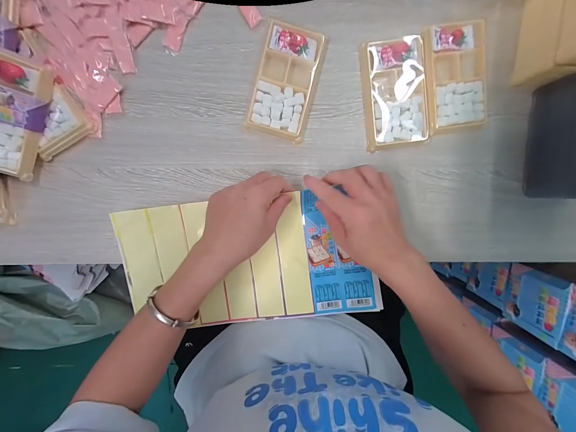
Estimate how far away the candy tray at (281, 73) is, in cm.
32.5
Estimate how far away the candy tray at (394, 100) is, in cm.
33.0
